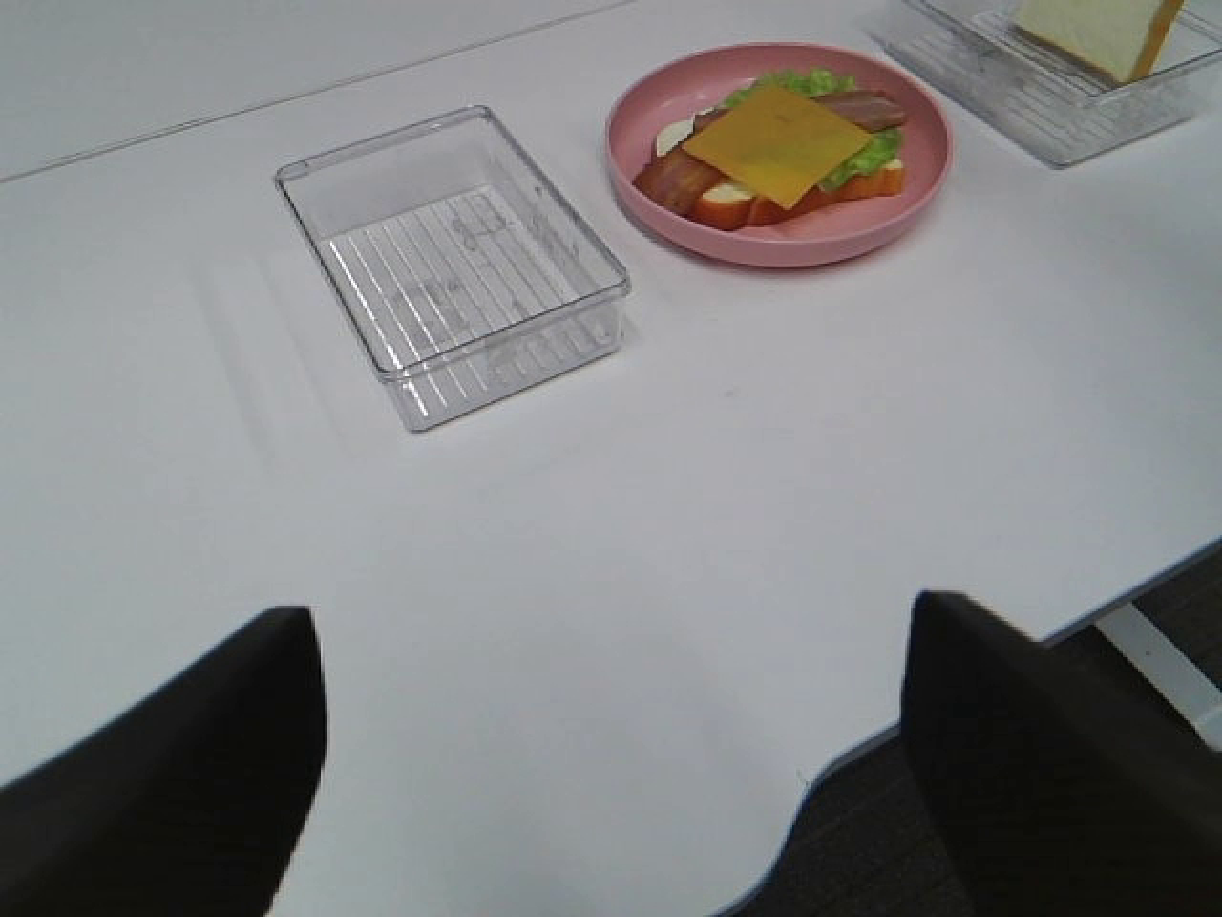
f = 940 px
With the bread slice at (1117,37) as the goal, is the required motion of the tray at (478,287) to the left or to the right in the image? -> right
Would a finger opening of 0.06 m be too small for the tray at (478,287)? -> Yes
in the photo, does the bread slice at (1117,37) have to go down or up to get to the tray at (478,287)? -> down
